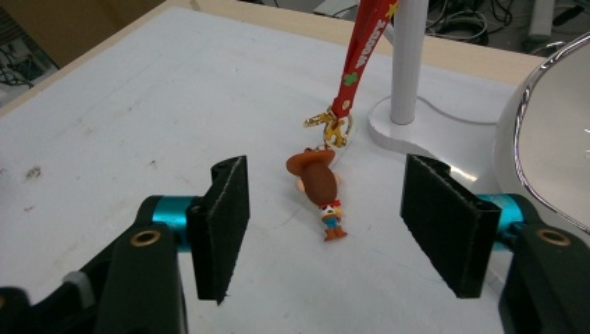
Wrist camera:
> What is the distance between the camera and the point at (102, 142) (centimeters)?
35cm
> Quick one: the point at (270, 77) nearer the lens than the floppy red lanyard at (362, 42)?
Nope
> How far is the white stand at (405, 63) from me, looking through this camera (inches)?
8in
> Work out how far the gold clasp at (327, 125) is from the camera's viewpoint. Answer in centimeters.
23cm
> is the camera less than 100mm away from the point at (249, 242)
Nope
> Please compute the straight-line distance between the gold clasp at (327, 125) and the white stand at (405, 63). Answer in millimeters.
71mm
